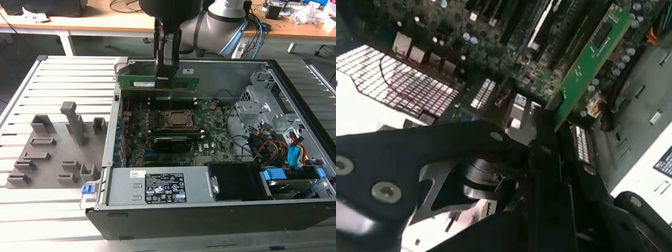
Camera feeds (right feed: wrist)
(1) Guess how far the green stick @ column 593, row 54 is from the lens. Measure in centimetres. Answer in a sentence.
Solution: The green stick @ column 593, row 54 appears at a camera distance of 15.4 centimeters.
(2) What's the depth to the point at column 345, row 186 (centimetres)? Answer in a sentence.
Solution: The point at column 345, row 186 lies at roughly 7.2 centimeters from the camera.
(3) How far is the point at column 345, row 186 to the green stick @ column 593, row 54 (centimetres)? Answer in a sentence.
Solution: Measured in 3D, the distance from the point at column 345, row 186 to the green stick @ column 593, row 54 is 12.2 centimeters.
